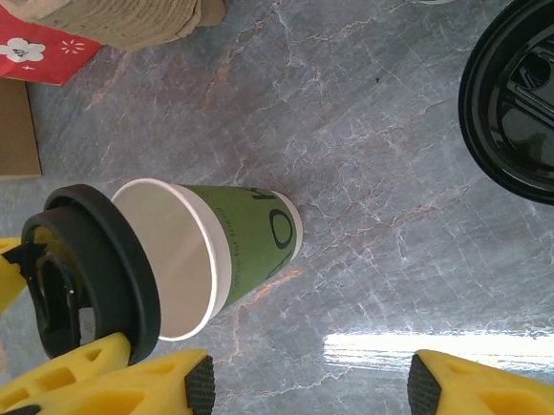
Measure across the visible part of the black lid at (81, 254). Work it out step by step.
Physical size: about 6.6 cm
Opposite edges: (63, 188), (105, 335)
Apparent size = sqrt((105 - 63)^2 + (335 - 188)^2) = 153 px
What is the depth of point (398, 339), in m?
0.255
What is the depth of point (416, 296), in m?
0.244
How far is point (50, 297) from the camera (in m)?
0.171
